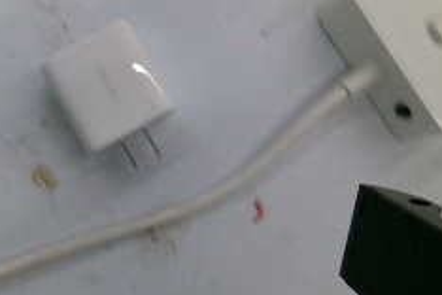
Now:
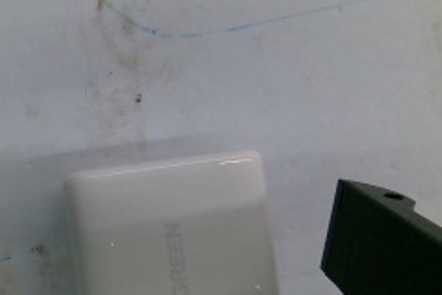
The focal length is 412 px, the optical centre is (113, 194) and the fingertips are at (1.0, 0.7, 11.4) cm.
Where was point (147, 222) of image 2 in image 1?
[87, 69]
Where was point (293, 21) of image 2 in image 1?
out of view
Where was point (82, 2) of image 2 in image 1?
out of view
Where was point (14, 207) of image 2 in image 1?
[22, 106]
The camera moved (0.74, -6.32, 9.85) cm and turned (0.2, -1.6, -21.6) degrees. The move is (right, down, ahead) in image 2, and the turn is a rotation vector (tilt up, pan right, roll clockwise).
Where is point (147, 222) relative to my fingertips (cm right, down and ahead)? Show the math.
Match in image 1: (87, 69)
Lens distortion: small
Without the rotation = (87, 69) rotated by (-0.2, 1.6, 21.6) degrees = (146, 72)
Parallax in y = 72 − 222 = -150 px
Pixels from centre = 72 − 194 = -122 px
Depth = (focal length × move down − pixels from centre × move ahead) / parallax = (412 × (-6.32) − (-122) × 9.85) / (-150) = (-2603.84 − (-1201.7)) / (-150) = -1402.14 / (-150) = 9.3 cm
Right of the camera = (x − centre x) × depth / focal length = (147 − 113) × 9.3 / 412 = 0.8 cm
Down from the camera = (y − centre y) × depth / focal length = (222 − 194) × 9.3 / 412 = 0.6 cm
Offset = (right, down, depth) − fingertips = (0.8, 0.6, 9.3) − (1.0, 0.7, 11.4) = (-0.2, -0.1, -2.1) cm
Is that point where the fingertips would close? yes
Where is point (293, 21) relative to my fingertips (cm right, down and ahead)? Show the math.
Match in image 1: out of view, so can't triangulate
Depth by eye ≈ 11.9 cm
Right of the camera = (x − centre x) × depth / focal length = (293 − 113) × 11.9 / 412 = 5.2 cm
Down from the camera = (y − centre y) × depth / focal length = (21 − 194) × 11.9 / 412 = -5.0 cm
Offset = (right, down, depth) − fingertips = (5.2, -5.0, 11.9) − (1.0, 0.7, 11.4) = (4.2, -5.7, 0.5) cm
Is that point where the fingertips would close? no
